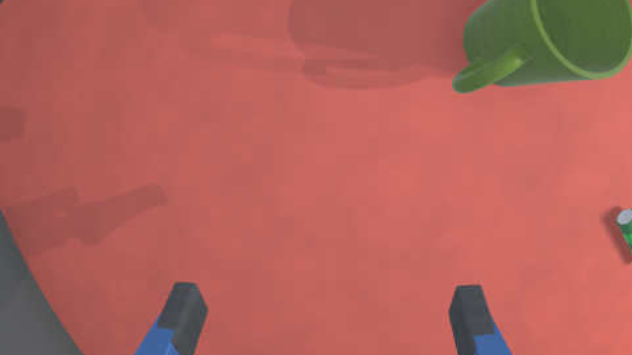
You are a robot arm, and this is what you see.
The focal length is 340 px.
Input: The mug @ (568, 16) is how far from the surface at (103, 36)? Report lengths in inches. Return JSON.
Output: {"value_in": 14.8}
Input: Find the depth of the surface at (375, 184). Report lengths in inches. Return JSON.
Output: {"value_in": 10.2}
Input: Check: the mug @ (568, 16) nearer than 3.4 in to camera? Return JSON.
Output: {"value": false}
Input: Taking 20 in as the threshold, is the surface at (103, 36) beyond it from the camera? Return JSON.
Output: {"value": false}
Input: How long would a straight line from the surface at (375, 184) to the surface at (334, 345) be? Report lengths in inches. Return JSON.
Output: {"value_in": 6.2}
